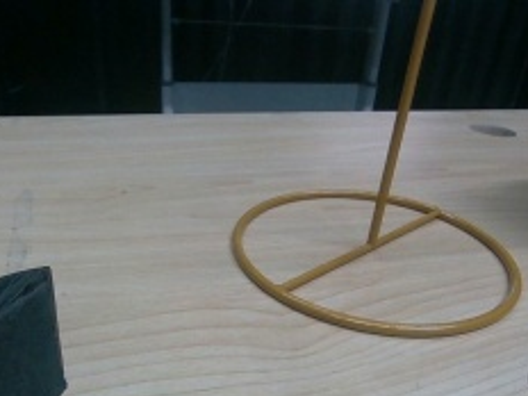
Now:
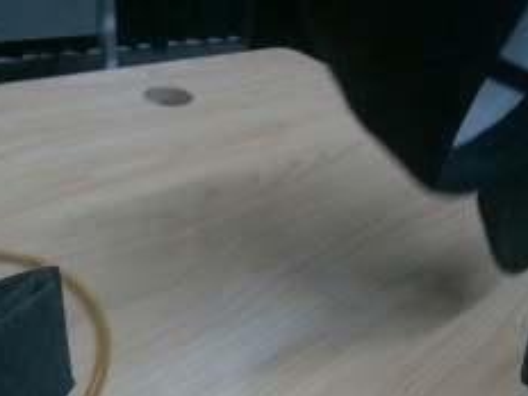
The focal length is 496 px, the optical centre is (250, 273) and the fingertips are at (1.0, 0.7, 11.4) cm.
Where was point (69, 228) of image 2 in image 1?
[444, 196]
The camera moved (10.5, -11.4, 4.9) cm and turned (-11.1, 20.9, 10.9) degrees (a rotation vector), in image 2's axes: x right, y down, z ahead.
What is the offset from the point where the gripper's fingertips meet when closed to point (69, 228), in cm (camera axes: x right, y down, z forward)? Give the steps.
In image 1: (444, 196)
Lens distortion: small
Without the rotation = (444, 196) rotated by (11.1, -20.9, -10.9) degrees = (233, 83)
Shift in x = 233 - 69 = 164 px
Pixels from centre = 233 - 250 = -17 px
Depth = (focal length * move right - pixels from centre * move ahead) / shift = (496 * 10.5 - (-17) * 4.9) / 164 = (5208 - (-83.3)) / 164 = 5291.3 / 164 = 32.3 cm
Right of the camera = (x - centre x) * depth / focal length = (69 - 250) * 32.3 / 496 = -11.8 cm
Down from the camera = (y - centre y) * depth / focal length = (228 - 273) * 32.3 / 496 = -2.9 cm
From the fingertips = (right, down, depth) - fingertips = (-11.8, -2.9, 32.3) - (1.0, 0.7, 11.4) = (-12.8, -3.6, 20.9) cm
Between the fingers? no
